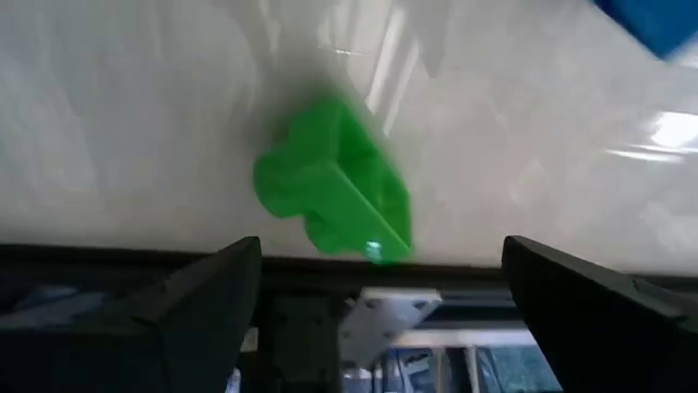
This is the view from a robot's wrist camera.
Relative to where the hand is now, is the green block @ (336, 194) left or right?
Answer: Left for the green block @ (336, 194).
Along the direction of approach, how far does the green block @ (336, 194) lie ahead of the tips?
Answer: 7 millimeters from the fingertips.
